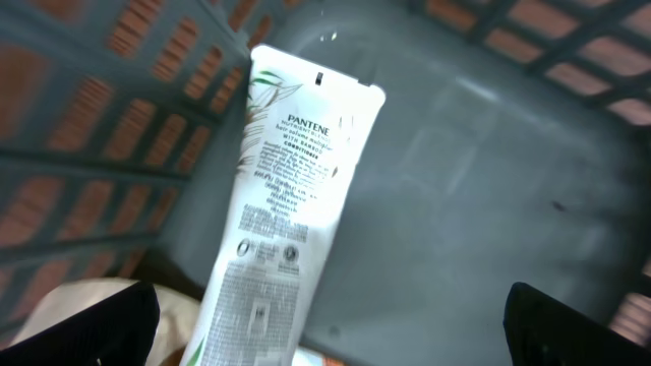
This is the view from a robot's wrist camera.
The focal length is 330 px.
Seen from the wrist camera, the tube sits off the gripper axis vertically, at 0.033 m up.
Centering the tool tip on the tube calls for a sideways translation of 0.007 m to the left.
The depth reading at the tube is 0.165 m.
